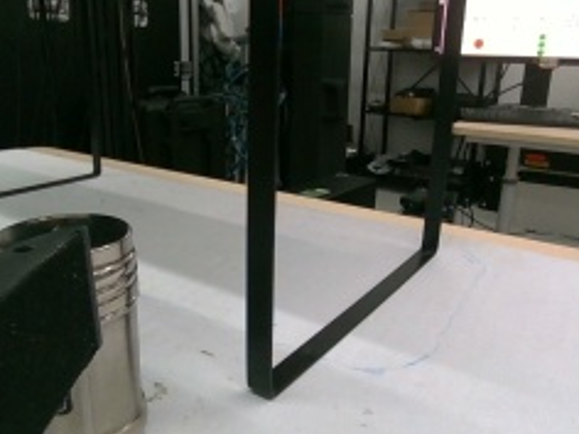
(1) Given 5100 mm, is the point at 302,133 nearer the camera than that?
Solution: yes
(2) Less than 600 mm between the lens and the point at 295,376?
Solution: yes
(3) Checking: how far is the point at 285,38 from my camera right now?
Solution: 2521 mm
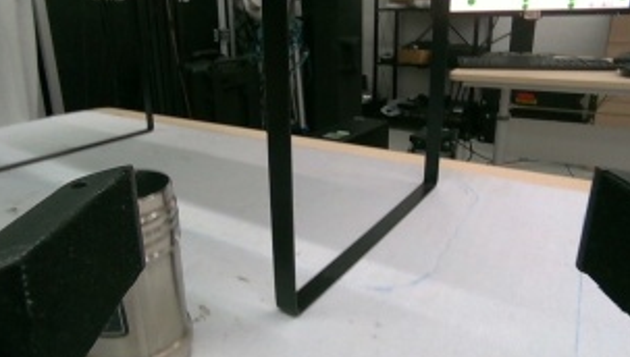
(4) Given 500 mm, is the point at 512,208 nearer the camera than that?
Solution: yes
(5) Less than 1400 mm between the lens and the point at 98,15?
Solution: no
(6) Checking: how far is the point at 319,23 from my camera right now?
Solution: 2478 mm
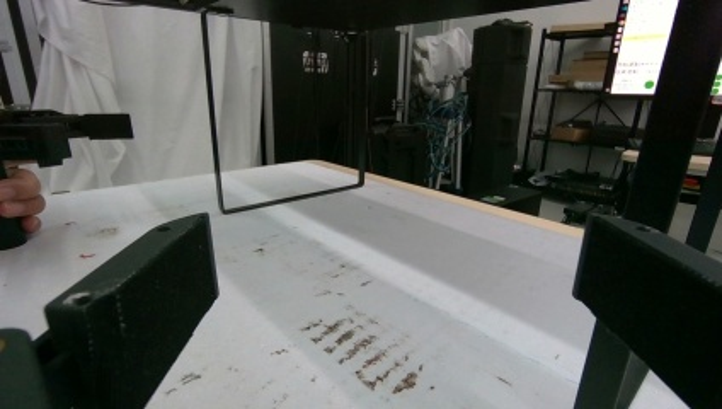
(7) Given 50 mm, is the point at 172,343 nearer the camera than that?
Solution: no
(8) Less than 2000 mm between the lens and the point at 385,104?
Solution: no
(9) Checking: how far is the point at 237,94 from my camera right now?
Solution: 1825 mm
